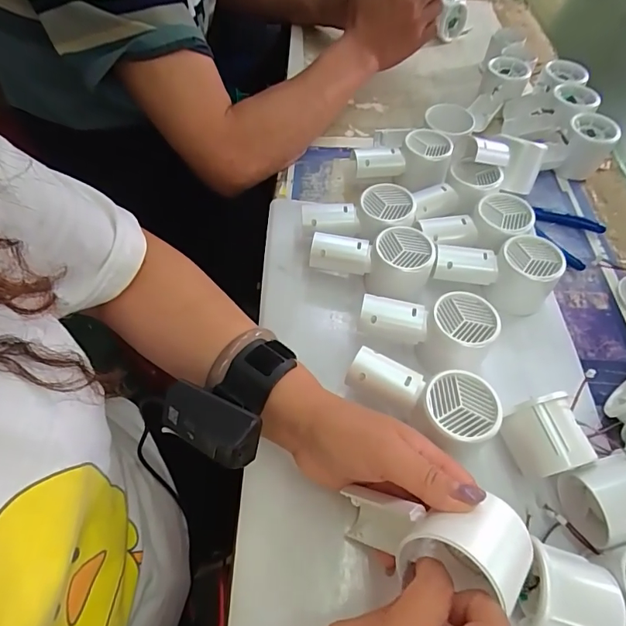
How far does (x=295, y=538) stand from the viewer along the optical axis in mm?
317

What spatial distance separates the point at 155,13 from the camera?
40.7 centimetres

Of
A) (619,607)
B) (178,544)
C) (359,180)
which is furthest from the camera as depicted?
(359,180)

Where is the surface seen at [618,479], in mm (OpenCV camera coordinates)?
(209, 113, 302)

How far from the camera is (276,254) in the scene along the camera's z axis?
1.472 feet

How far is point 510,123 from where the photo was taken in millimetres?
576

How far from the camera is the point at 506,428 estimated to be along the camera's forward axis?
1.064 feet

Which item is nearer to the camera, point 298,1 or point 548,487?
point 548,487

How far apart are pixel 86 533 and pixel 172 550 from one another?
0.138 metres

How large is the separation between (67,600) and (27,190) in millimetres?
232

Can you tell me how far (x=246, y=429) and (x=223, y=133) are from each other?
1.109 ft

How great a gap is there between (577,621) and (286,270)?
1.126 ft

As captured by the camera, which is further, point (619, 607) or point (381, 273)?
point (381, 273)

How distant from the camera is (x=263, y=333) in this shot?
12.83 inches

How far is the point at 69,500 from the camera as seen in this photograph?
22.5cm

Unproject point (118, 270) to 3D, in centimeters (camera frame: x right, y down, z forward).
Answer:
(-14.0, -3.0, 31.9)

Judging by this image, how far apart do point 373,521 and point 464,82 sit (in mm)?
658

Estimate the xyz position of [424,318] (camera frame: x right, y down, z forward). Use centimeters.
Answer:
(9.4, 0.5, 37.2)

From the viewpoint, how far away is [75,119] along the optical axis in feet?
1.817

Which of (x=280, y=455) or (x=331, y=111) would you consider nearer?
(x=280, y=455)

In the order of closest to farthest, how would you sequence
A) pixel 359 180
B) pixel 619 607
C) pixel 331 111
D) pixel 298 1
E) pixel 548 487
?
pixel 619 607 < pixel 548 487 < pixel 359 180 < pixel 331 111 < pixel 298 1

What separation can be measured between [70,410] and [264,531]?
0.551ft

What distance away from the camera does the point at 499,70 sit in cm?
61.6
